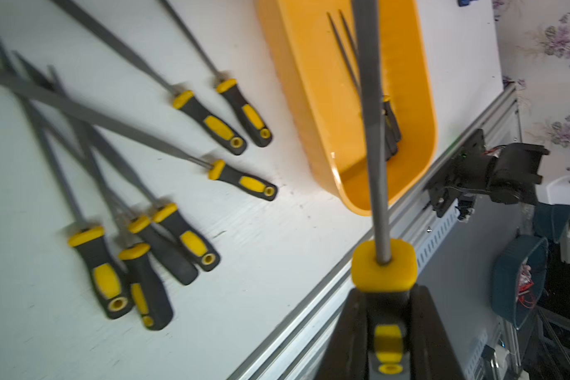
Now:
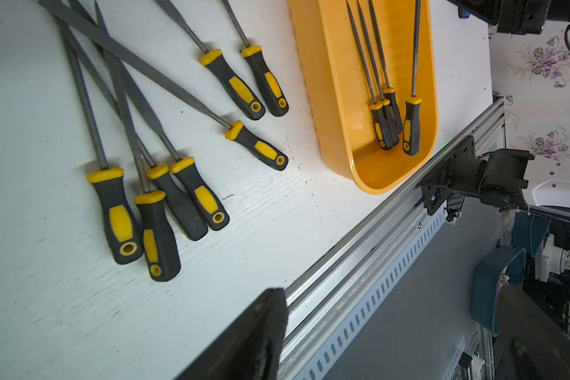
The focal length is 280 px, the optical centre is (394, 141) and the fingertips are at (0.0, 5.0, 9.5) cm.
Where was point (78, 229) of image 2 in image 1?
[66, 291]
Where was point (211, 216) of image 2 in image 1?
[201, 258]
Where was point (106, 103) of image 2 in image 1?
[77, 166]
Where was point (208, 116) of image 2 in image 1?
[186, 159]
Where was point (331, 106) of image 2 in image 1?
[314, 133]
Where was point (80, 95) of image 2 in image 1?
[50, 163]
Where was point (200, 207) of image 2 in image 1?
[188, 252]
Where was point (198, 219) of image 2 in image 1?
[186, 264]
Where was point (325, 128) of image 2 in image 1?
[312, 151]
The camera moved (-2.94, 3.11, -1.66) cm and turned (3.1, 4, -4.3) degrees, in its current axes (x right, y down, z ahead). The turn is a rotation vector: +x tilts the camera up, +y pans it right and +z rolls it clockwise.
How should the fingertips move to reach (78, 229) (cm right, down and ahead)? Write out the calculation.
Match in image 1: (66, 291)
Lens distortion: small
Without the rotation = (66, 291) rotated by (-3.1, -4, 4.3) degrees = (-9, 297)
Parallax in x = -9 - 78 = -87 px
Pixels from centre = -9 - 394 = -403 px
Depth = (focal length * move right - pixels from centre * move ahead) / parallax = (280 * (-2.94) - (-403) * (-1.66)) / (-87) = (-823.2 - 668.98) / (-87) = -1492.18 / (-87) = 17.2 cm
Right of the camera ≈ -19.5 cm
Down from the camera ≈ 5.1 cm
Offset = (right, down, depth) - fingertips = (-19.5, 5.1, 17.2) - (0.0, 5.0, 9.5) = (-19.5, 0.1, 7.7) cm
Between the fingers? no
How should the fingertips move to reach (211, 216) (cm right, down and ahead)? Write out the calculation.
Match in image 1: (201, 258)
Lens distortion: small
Without the rotation = (201, 258) rotated by (-3.1, -4, 4.3) degrees = (156, 266)
Parallax in x = 156 - 211 = -55 px
Pixels from centre = 156 - 394 = -238 px
Depth = (focal length * move right - pixels from centre * move ahead) / parallax = (280 * (-2.94) - (-238) * (-1.66)) / (-55) = (-823.2 - 395.08) / (-55) = -1218.28 / (-55) = 22.2 cm
Right of the camera ≈ -14.5 cm
Down from the camera ≈ 5.6 cm
Offset = (right, down, depth) - fingertips = (-14.5, 5.6, 22.2) - (0.0, 5.0, 9.5) = (-14.5, 0.6, 12.7) cm
Between the fingers? no
